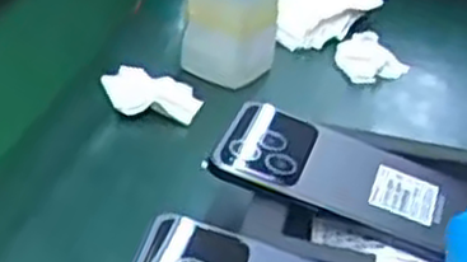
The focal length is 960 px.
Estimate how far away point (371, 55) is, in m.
0.709
